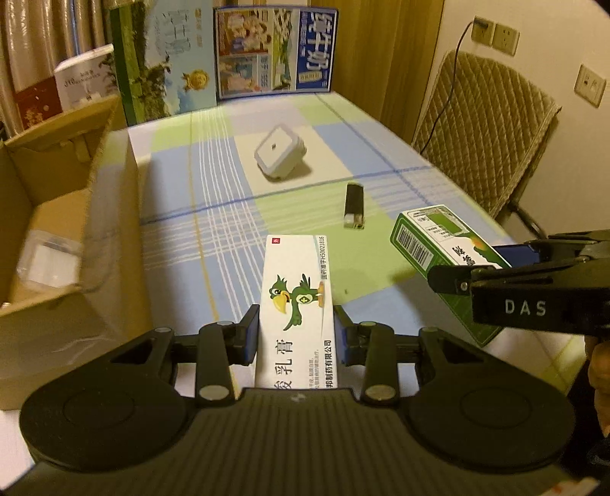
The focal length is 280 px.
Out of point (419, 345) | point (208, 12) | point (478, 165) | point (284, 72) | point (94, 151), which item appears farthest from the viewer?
point (478, 165)

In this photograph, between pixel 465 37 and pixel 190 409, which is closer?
pixel 190 409

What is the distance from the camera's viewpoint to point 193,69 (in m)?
0.467

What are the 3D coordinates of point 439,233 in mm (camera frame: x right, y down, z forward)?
(99, -6, 183)

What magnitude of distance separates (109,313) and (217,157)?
32.9 centimetres

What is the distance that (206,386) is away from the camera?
6.2 cm

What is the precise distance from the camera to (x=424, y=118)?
840 mm

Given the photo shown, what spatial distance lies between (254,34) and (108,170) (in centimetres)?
48.8

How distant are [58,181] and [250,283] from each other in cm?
35.1

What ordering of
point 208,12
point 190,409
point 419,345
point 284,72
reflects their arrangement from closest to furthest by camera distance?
1. point 190,409
2. point 419,345
3. point 208,12
4. point 284,72

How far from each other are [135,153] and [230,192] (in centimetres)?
22.3

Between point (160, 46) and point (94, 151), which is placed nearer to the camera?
point (94, 151)

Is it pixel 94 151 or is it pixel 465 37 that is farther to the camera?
pixel 465 37

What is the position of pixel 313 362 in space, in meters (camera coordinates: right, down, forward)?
(0.007, 0.055, 0.123)

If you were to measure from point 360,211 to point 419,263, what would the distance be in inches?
6.11

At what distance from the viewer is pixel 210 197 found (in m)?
0.343

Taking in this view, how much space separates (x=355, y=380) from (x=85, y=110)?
1.449 ft

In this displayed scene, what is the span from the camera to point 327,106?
22.67 inches

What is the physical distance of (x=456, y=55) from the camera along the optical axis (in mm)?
629

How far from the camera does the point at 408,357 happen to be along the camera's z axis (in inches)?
3.53

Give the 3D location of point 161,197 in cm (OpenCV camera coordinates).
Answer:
(-17.9, -5.9, 34.1)

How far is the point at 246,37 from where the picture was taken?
484 millimetres

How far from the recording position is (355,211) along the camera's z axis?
0.332 metres
